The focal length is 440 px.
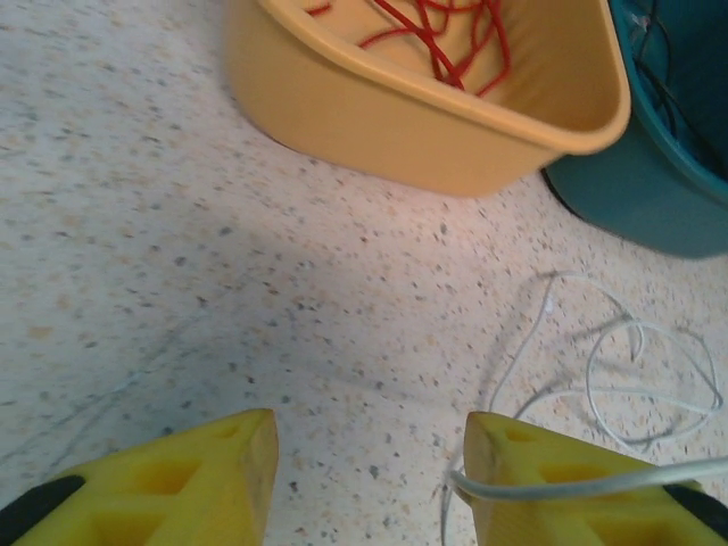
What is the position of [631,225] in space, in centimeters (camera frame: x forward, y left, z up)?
(22.9, -14.0, 2.4)

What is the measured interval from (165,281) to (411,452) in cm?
10.2

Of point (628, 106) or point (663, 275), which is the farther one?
point (663, 275)

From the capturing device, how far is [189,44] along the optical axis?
0.576 ft

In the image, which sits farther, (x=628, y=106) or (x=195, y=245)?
(x=628, y=106)

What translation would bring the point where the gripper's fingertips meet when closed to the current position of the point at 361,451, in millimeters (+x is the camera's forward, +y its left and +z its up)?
(55, 2, -26)

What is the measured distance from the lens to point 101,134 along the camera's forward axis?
0.149 m

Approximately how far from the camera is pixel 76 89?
5.92 inches

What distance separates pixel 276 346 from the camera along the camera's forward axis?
149mm

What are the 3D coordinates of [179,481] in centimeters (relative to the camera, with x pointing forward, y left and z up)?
(7.2, 3.1, -3.5)

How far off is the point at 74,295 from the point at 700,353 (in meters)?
0.302

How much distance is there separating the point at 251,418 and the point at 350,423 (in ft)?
0.238

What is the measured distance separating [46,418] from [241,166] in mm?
101

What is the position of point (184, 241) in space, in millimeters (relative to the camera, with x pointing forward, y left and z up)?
(148, 60, 10)

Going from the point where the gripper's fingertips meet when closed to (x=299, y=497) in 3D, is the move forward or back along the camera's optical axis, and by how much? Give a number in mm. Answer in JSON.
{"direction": "forward", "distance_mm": 42}

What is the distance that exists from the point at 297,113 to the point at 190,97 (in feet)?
0.161

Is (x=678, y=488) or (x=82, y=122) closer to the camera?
(x=678, y=488)

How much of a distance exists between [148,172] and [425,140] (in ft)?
0.315

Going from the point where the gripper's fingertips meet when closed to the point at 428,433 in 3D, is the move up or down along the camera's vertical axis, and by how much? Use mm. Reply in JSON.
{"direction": "down", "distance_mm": 25}

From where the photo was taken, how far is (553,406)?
19.0cm

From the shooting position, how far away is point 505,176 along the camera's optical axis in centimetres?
17.9

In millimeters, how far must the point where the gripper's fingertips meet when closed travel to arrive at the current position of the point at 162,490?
40

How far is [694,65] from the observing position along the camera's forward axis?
32.5cm

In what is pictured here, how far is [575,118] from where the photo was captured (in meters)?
0.188

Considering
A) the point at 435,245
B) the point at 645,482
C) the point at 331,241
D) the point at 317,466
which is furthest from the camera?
the point at 435,245

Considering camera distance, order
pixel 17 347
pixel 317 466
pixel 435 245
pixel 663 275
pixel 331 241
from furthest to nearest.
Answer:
pixel 663 275 > pixel 435 245 > pixel 331 241 > pixel 317 466 > pixel 17 347

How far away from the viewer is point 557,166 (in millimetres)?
226
